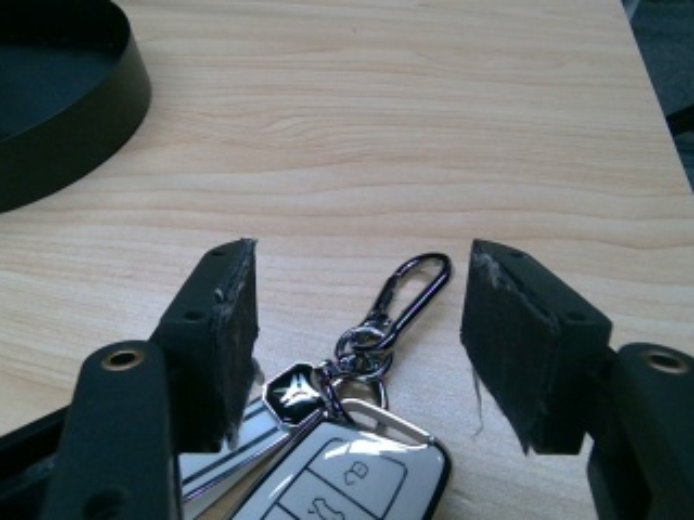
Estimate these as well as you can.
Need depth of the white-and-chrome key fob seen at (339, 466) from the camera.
The estimated depth of the white-and-chrome key fob seen at (339, 466) from the camera is 4.5 inches.

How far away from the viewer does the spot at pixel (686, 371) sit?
The depth of the spot at pixel (686, 371) is 2.6 inches.

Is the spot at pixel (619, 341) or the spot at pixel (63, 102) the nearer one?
Between the spot at pixel (619, 341) and the spot at pixel (63, 102), the one that comes first in depth is the spot at pixel (619, 341).

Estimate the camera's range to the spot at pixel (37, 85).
From the lens, the spot at pixel (37, 85) is about 9.8 inches away.

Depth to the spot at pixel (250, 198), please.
The spot at pixel (250, 198) is at a depth of 7.6 inches.

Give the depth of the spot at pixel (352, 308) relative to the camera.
Looking through the camera, the spot at pixel (352, 308) is about 6.3 inches away.

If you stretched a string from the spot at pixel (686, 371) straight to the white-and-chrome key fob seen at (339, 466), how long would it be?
Between the spot at pixel (686, 371) and the white-and-chrome key fob seen at (339, 466), the distance is 3.0 inches.

